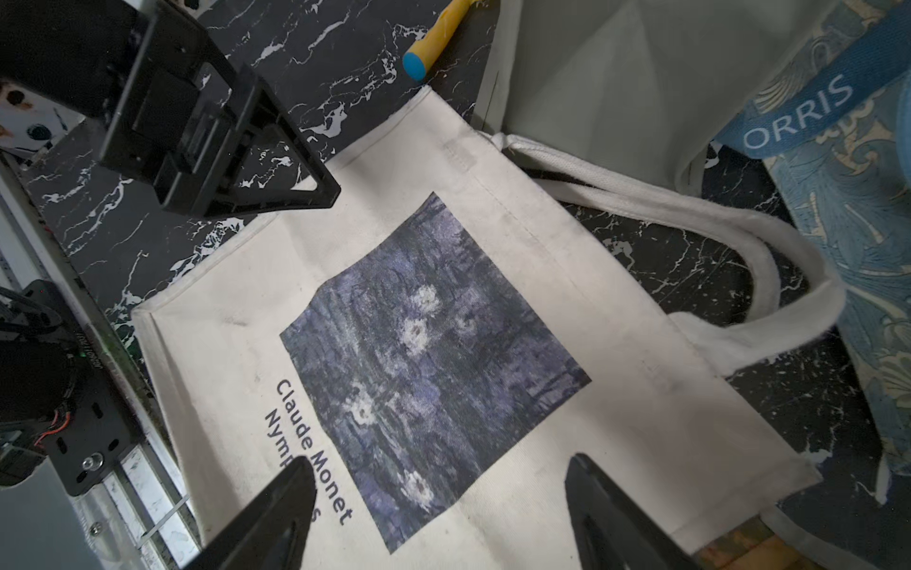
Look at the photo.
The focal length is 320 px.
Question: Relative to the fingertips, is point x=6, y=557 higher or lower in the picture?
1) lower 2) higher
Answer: 1

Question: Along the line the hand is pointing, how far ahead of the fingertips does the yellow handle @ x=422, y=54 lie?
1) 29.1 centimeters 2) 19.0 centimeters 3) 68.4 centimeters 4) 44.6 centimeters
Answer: 1

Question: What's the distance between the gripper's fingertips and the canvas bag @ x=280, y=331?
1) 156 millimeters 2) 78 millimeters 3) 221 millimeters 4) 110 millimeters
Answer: 3

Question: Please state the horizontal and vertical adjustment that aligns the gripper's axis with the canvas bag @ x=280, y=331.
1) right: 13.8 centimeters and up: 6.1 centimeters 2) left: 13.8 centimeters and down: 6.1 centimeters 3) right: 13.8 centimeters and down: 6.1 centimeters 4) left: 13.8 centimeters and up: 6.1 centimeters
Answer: 2

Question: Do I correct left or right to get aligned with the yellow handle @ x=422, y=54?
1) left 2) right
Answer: 1

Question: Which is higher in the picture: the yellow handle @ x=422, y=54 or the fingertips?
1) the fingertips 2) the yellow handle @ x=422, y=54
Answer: 2

